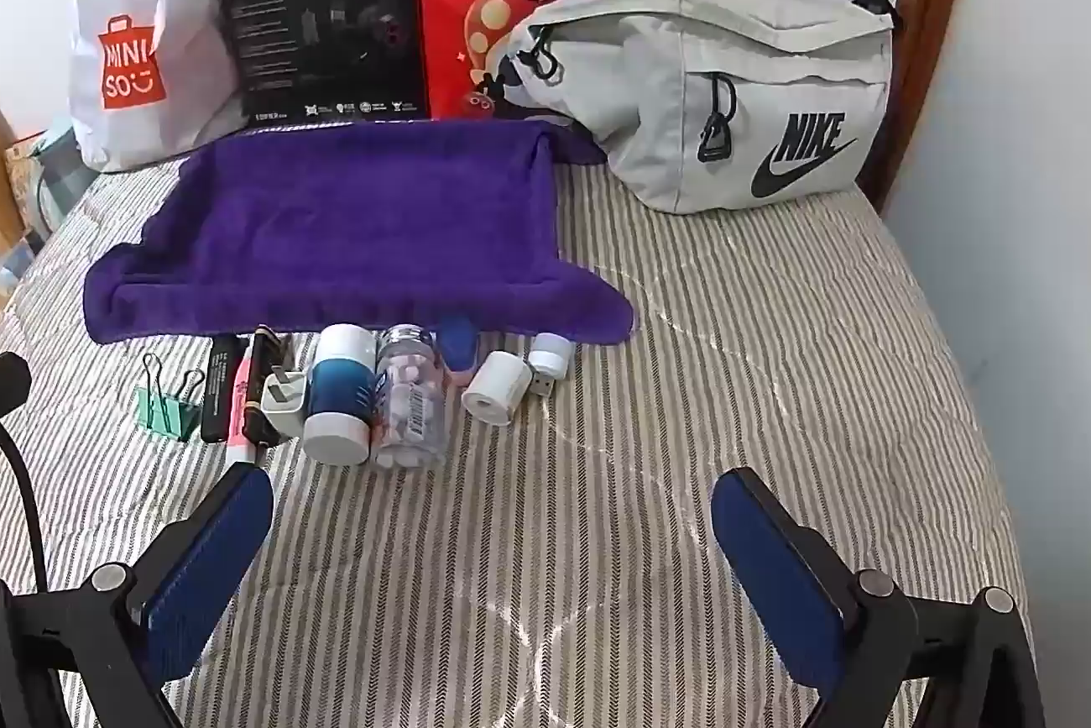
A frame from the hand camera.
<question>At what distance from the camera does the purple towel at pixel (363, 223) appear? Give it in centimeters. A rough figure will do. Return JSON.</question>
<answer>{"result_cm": 39}</answer>
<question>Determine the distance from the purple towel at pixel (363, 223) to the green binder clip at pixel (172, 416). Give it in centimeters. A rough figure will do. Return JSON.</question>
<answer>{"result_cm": 21}</answer>
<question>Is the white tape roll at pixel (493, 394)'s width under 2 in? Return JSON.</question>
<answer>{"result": true}</answer>
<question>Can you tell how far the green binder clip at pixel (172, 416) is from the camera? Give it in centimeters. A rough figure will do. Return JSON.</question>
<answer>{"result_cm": 27}</answer>
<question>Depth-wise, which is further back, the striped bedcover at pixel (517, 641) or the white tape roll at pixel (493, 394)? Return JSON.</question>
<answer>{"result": "white tape roll"}</answer>
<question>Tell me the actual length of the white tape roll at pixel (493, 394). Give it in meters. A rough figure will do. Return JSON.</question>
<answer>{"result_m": 0.04}</answer>
